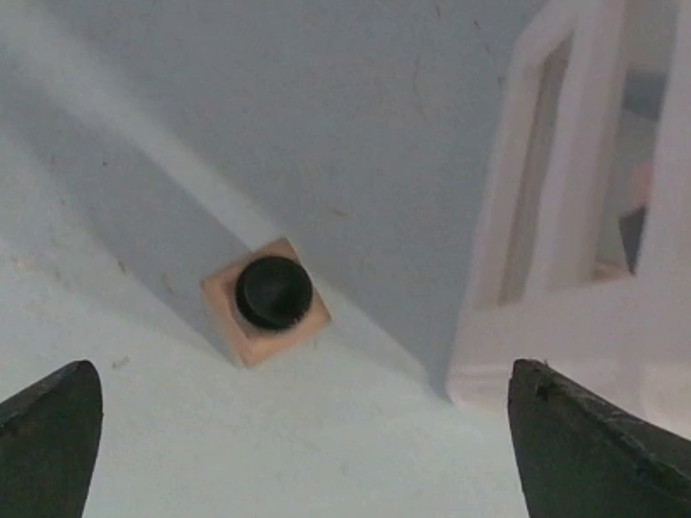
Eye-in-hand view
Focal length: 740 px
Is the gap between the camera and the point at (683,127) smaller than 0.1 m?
no

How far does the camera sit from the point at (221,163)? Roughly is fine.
0.30 m

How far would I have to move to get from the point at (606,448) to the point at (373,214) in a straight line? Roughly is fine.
0.21 m

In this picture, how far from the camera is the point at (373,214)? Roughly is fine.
0.31 m

